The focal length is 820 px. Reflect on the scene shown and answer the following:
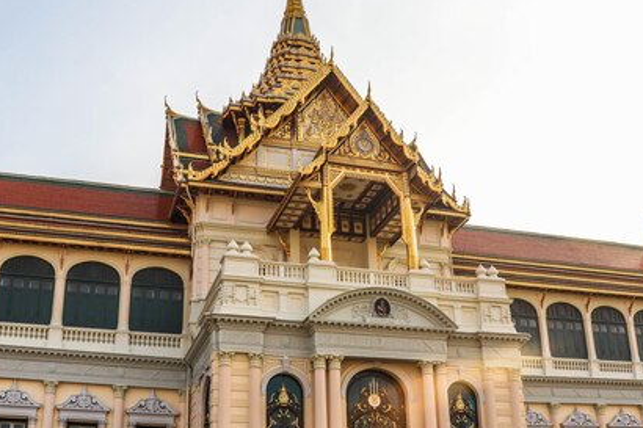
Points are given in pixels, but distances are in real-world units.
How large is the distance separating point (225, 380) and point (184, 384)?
19.7ft

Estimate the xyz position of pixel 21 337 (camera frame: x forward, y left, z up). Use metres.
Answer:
(28.63, 10.53, -4.35)

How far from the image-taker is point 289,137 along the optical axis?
1320 inches

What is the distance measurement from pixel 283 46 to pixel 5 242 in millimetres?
17997

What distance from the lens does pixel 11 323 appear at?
28788 millimetres

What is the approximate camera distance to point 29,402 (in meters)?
27.8

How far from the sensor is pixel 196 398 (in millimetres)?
27417

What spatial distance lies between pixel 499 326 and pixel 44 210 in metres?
17.9

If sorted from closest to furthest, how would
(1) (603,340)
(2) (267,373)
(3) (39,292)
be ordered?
(2) (267,373)
(3) (39,292)
(1) (603,340)

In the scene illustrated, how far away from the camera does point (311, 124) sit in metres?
34.1

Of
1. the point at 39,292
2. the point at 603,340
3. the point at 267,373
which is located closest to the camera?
the point at 267,373

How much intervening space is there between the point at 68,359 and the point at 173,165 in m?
10.1

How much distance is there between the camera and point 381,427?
83.0 ft

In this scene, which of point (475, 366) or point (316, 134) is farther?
point (316, 134)

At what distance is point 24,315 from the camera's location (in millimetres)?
29283

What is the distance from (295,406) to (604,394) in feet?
57.0

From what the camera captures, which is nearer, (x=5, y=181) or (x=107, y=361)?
(x=107, y=361)

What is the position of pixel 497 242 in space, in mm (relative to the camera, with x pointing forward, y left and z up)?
(41120, -8858, -1421)

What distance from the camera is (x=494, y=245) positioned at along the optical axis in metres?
40.6

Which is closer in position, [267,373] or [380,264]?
[267,373]

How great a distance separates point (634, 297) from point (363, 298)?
59.2 feet

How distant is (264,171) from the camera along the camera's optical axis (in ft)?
107

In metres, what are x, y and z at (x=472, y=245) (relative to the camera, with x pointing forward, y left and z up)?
(39.78, -7.35, -1.53)
